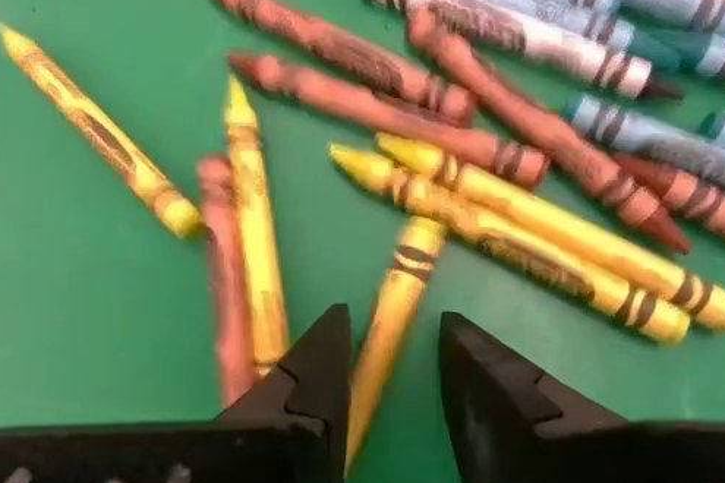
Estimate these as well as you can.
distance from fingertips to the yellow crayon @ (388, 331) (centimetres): 0.2
